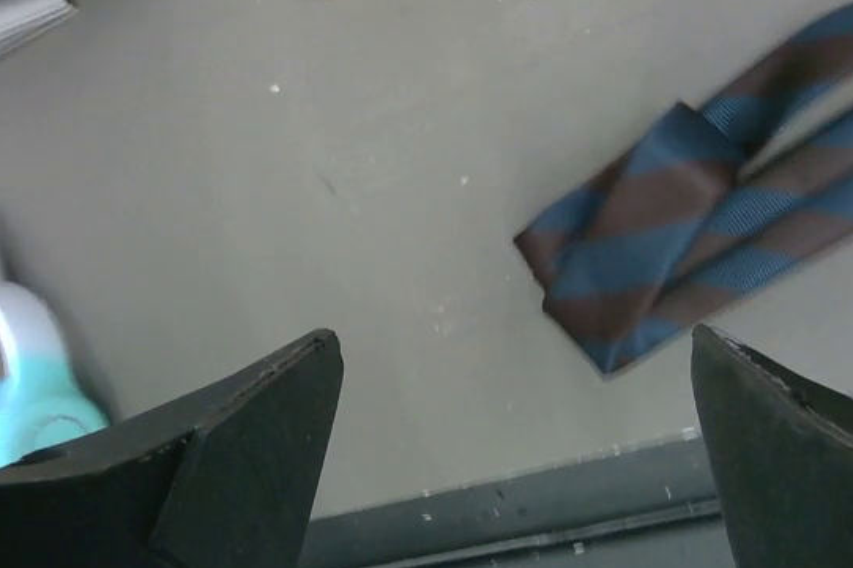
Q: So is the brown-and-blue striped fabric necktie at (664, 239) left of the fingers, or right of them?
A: right
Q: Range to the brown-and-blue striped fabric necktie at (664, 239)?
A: about 8.5 in
